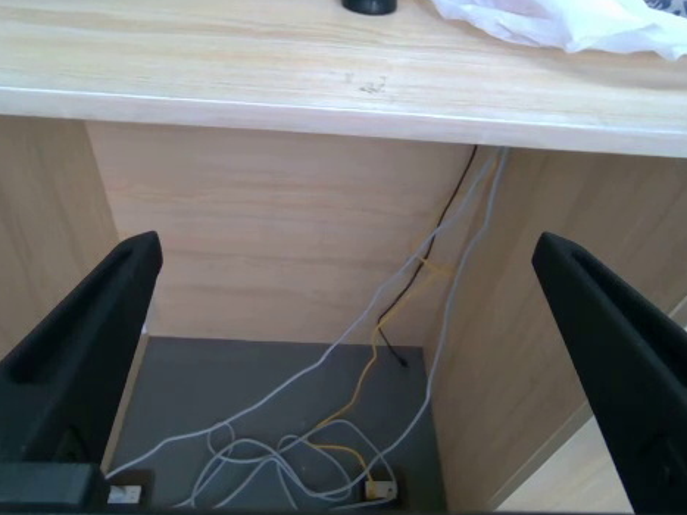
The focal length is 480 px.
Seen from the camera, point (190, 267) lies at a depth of 110.1 cm.
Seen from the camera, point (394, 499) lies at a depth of 108.5 cm.
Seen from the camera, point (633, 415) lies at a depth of 9.8 cm.
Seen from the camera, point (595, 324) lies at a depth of 11.3 cm.
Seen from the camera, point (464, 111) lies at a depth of 32.7 cm.
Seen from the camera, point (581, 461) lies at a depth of 73.7 cm.
